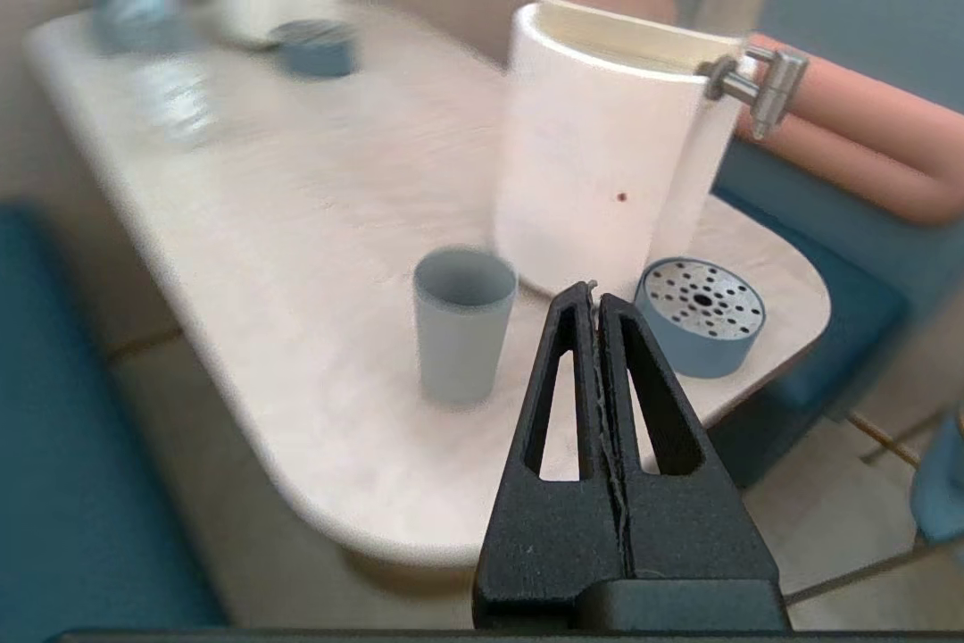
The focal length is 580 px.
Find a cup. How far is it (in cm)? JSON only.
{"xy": [466, 279], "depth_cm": 44.7}
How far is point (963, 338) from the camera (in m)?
1.287
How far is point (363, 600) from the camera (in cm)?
107.9
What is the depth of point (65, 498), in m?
0.659
